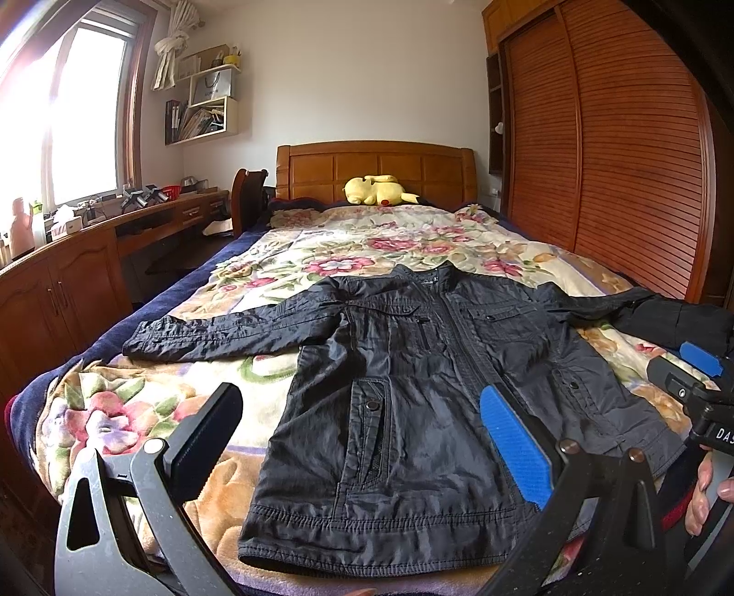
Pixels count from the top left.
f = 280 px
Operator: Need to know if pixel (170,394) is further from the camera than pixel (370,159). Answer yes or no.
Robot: No
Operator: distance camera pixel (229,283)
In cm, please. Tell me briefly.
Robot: About 72 centimeters.
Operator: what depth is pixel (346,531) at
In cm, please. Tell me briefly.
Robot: Estimated at 16 centimeters.
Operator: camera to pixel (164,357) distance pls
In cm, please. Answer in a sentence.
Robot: I'd say 39 centimeters.
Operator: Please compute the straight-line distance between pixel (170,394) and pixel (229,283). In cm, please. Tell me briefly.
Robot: Roughly 45 centimeters in a straight line.
